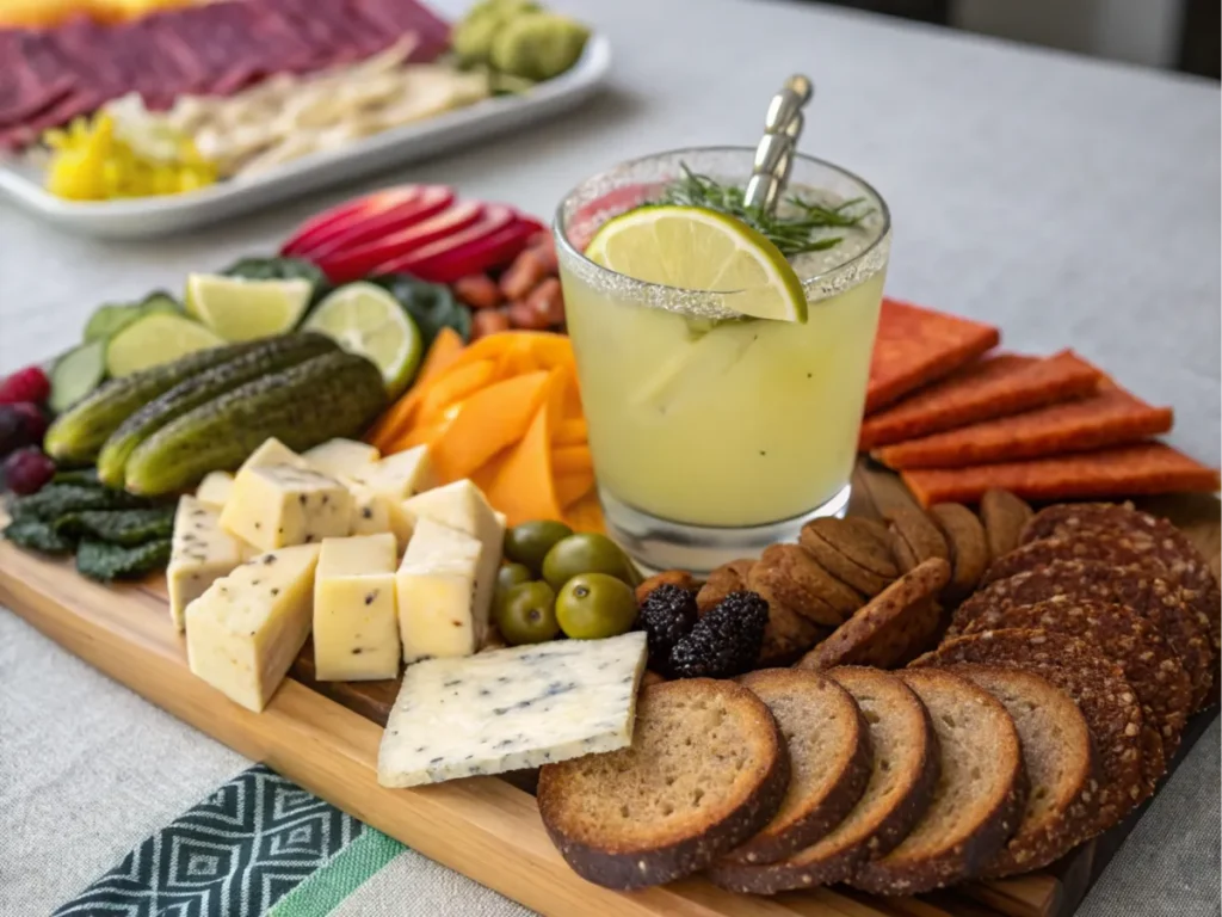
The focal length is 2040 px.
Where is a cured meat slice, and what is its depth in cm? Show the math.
Location: (1037, 431)
Edge pixels: (874, 456), (1170, 410)
Size in the image = √((1170 − 874)² + (456 − 410)²) = 300 px
True size ≈ 8.2 cm
Distance = focal length × true size ÷ size in the image = 2040 × 8.2 ÷ 300 = 55.8 cm
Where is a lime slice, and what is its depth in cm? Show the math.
Location: (703, 258)
Edge pixels: (603, 226), (803, 293)
Size in the image = √((803 − 603)² + (293 − 226)²) = 211 px
True size ≈ 5.1 cm
Distance = focal length × true size ÷ size in the image = 2040 × 5.1 ÷ 211 = 49.3 cm
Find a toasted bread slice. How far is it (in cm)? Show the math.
Location: (668, 786)
Edge pixels: (561, 853), (776, 725)
Size in the image = √((776 − 561)² + (853 − 725)²) = 250 px
True size ≈ 5.4 cm
Distance = focal length × true size ÷ size in the image = 2040 × 5.4 ÷ 250 = 44.1 cm
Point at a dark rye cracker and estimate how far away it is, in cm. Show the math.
Location: (1088, 696)
Edge pixels: (981, 632), (1153, 788)
Size in the image = √((1153 − 981)² + (788 − 632)²) = 232 px
True size ≈ 5.1 cm
Distance = focal length × true size ÷ size in the image = 2040 × 5.1 ÷ 232 = 44.8 cm
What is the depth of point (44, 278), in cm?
73.8
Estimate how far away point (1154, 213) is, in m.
0.752
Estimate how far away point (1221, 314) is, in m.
0.680
